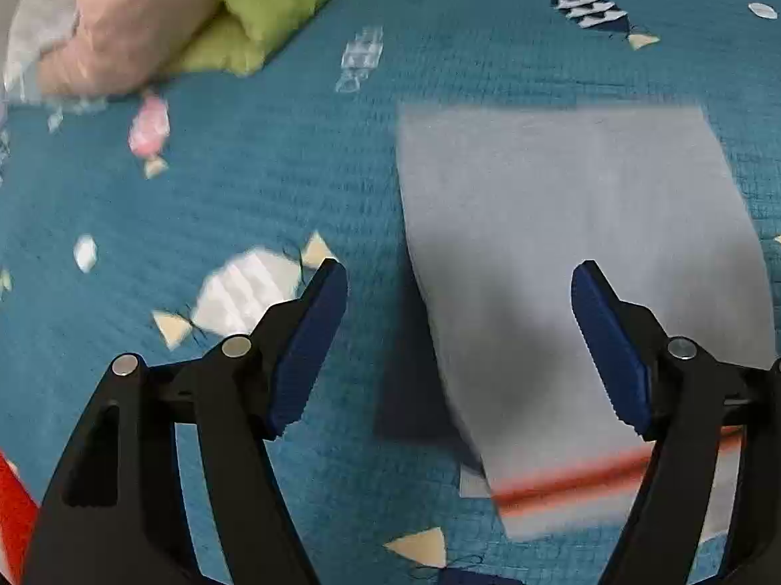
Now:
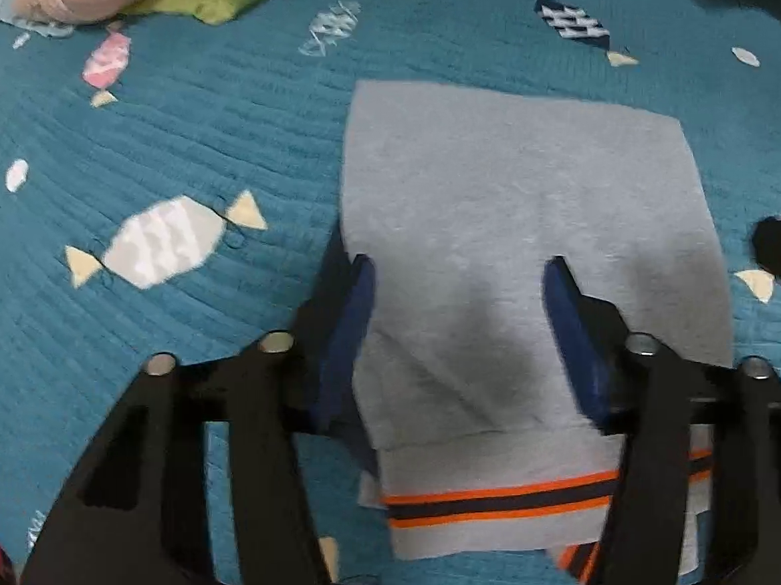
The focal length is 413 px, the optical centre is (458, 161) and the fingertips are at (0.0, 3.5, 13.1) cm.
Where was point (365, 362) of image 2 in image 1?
[451, 375]
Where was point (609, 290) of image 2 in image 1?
[655, 283]
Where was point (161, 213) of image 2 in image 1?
[238, 267]
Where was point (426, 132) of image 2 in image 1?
[473, 154]
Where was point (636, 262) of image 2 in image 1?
[678, 249]
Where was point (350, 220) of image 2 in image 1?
[417, 247]
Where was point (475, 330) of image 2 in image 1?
[542, 340]
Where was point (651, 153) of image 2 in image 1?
[680, 144]
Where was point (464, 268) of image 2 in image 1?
[527, 282]
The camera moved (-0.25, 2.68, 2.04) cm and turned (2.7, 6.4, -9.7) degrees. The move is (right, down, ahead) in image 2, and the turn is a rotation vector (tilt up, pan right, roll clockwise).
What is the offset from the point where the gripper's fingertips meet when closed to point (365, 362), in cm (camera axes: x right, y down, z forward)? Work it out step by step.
Same point in image 1: (451, 375)
Lens distortion: too large to triangulate
Estimated depth ≈ 16.8 cm
Right of the camera ≈ -4.2 cm
Down from the camera ≈ 9.1 cm
From the fingertips = (right, down, depth) - fingertips = (-4.2, 9.1, 16.8) - (0.0, 3.5, 13.1) = (-4.2, 5.6, 3.7) cm
Between the fingers? no
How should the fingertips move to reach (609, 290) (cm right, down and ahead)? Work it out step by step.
Same point in image 1: (655, 283)
Lens distortion: too large to triangulate
Estimated depth ≈ 19.1 cm
Right of the camera ≈ 7.6 cm
Down from the camera ≈ 6.5 cm
From the fingertips = (right, down, depth) - fingertips = (7.6, 6.5, 19.1) - (0.0, 3.5, 13.1) = (7.6, 3.0, 6.0) cm
Between the fingers? no
